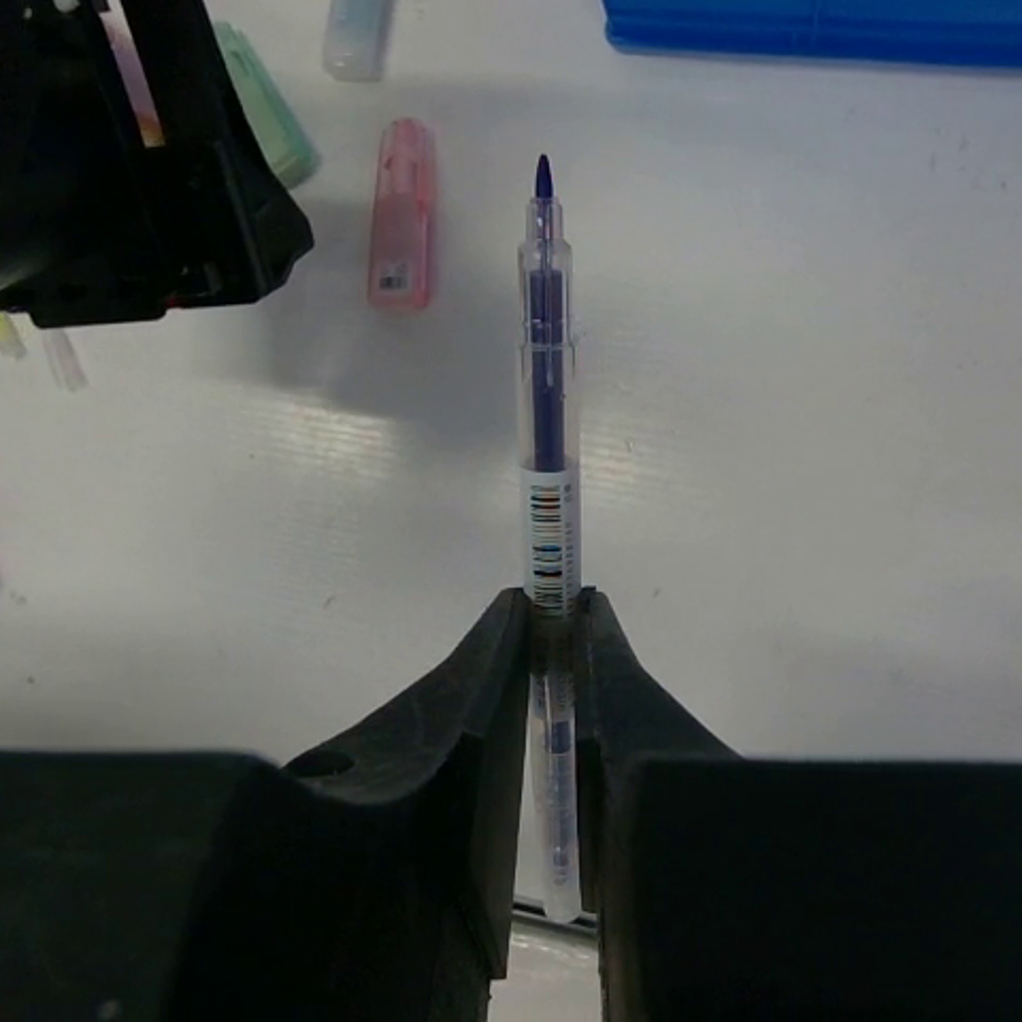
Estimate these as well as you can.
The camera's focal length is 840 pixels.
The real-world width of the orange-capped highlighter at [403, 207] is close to 1.0 in.
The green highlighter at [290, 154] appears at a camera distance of 14.6 in.
